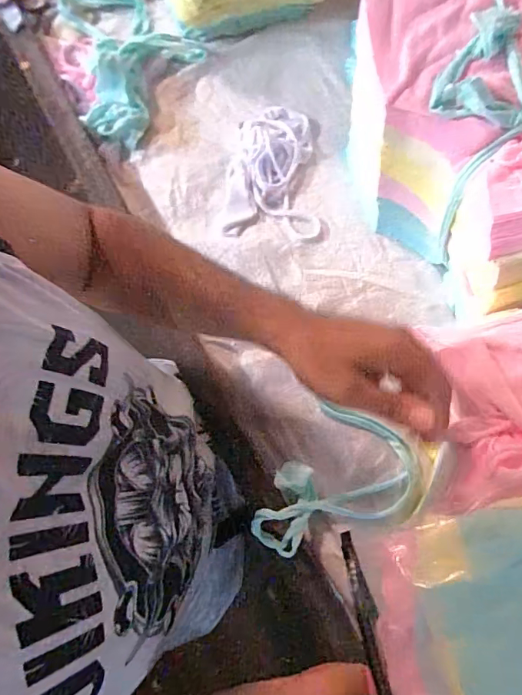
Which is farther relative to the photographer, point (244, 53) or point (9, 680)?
point (244, 53)

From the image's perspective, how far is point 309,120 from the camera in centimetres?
66.2

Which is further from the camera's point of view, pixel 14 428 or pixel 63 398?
pixel 63 398

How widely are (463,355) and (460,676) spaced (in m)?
0.237

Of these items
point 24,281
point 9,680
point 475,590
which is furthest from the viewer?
point 475,590

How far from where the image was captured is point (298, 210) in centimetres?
61.3

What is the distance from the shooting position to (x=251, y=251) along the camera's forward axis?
60.5 cm

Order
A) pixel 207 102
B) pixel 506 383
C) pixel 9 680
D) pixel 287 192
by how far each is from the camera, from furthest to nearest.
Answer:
pixel 207 102, pixel 287 192, pixel 506 383, pixel 9 680

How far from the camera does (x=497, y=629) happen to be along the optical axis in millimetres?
308

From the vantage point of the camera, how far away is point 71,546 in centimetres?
27.3

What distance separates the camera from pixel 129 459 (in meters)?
0.350

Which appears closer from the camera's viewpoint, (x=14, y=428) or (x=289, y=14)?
(x=14, y=428)

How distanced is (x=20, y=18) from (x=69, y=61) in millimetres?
109

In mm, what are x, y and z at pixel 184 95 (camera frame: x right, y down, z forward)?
(-103, -356, 693)

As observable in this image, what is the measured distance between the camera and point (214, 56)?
0.707m

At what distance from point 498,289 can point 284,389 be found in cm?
25.3

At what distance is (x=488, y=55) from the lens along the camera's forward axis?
0.467 meters

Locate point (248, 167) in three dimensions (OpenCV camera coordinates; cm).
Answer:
(-1.2, -23.2, 62.1)

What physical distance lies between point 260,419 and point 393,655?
29.2 cm

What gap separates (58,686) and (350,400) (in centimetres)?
23.2

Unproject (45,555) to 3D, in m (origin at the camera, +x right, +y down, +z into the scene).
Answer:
(-0.111, 0.110, 0.255)

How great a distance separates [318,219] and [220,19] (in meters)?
0.321

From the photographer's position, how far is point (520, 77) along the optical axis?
1.511 feet
